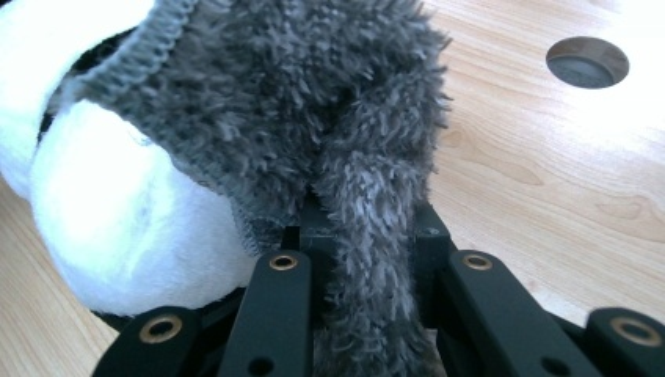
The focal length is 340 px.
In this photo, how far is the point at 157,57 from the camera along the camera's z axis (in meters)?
0.066

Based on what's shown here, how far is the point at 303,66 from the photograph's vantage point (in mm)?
77

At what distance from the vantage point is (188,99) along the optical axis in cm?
7.0

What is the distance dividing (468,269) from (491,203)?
144 mm

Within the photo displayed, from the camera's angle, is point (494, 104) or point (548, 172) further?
point (494, 104)

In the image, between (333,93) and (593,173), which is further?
(593,173)

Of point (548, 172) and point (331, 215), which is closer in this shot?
point (331, 215)

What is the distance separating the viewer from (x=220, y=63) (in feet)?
0.239

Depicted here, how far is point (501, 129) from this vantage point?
0.722 ft

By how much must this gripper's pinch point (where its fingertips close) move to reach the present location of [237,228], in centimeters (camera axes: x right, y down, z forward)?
(-3.5, 0.5, -1.6)

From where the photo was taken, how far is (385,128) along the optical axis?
0.079m

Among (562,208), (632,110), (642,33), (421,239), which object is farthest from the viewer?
(642,33)

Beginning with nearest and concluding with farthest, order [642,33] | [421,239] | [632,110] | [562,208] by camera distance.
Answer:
[421,239]
[562,208]
[632,110]
[642,33]

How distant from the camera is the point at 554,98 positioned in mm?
225

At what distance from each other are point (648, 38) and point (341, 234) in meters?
0.292

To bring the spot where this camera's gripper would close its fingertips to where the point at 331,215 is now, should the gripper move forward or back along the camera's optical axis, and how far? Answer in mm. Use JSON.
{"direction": "back", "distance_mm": 31}

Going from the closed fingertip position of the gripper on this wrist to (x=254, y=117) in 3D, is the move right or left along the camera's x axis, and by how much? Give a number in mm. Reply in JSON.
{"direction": "left", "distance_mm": 27}

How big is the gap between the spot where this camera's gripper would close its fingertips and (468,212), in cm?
11.1

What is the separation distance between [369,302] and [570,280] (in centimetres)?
15.4

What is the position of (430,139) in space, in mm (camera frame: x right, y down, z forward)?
(24, -12, 82)

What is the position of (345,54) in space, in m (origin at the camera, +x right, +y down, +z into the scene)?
(0.003, -0.030, 0.076)

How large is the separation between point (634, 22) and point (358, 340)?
311mm

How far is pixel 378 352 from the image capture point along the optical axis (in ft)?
0.236

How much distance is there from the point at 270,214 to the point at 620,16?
0.308m

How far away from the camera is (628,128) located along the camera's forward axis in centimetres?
20.7

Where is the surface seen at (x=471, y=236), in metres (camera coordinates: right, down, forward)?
(0.078, 0.027, 0.191)
